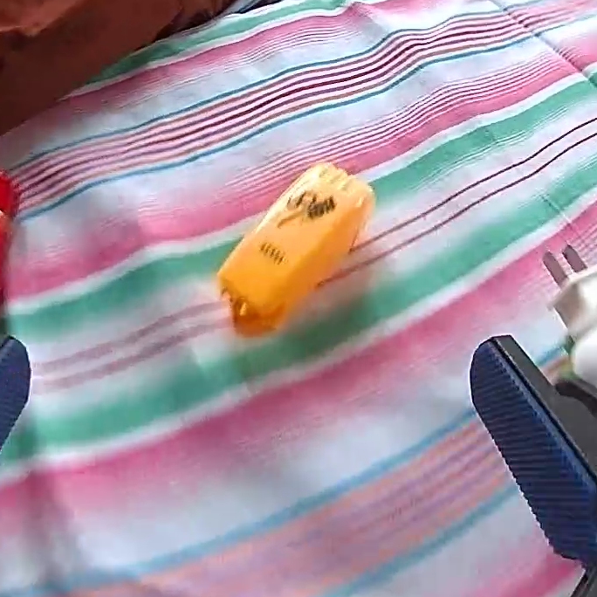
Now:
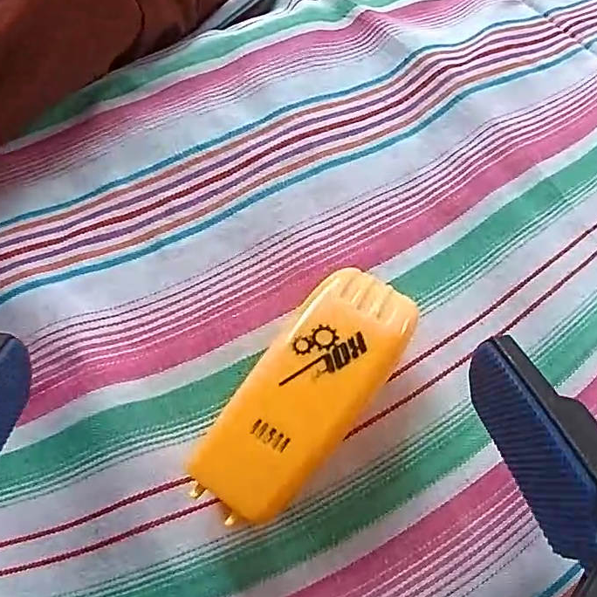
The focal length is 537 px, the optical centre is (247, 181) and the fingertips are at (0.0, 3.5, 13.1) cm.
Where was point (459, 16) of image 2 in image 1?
[430, 8]
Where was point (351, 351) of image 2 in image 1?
[325, 207]
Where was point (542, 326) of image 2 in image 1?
[470, 224]
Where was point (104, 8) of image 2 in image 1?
out of view
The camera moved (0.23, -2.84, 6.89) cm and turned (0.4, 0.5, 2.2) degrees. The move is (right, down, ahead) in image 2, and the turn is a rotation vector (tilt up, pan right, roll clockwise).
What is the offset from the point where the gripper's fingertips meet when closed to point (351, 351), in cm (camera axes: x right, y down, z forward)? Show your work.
In image 1: (325, 207)
Lens distortion: small
Without the rotation = (325, 207) rotated by (-0.4, -0.5, -2.2) degrees = (321, 208)
Parallax in y = 208 - 351 = -143 px
Pixels from centre = 208 - 181 = 27 px
Depth = (focal length * move down - pixels from centre * move ahead) / parallax = (537 * (-2.84) - 27 * 6.89) / (-143) = (-1525.08 - 186.03) / (-143) = -1711.11 / (-143) = 12.0 cm
Right of the camera: about 2.4 cm
Down from the camera: about 4.0 cm
From the fingertips = (right, down, depth) - fingertips = (2.4, 4.0, 12.0) - (0.0, 3.5, 13.1) = (2.4, 0.5, -1.1) cm
Is that point where the fingertips would close? maybe
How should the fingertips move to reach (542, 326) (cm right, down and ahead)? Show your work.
In image 1: (470, 224)
Lens distortion: too large to triangulate
Estimated depth: about 13.9 cm
Right of the camera: about 8.8 cm
Down from the camera: about 4.4 cm
From the fingertips = (right, down, depth) - fingertips = (8.8, 4.4, 13.9) - (0.0, 3.5, 13.1) = (8.8, 0.9, 0.8) cm
Is that point where the fingertips would close? no
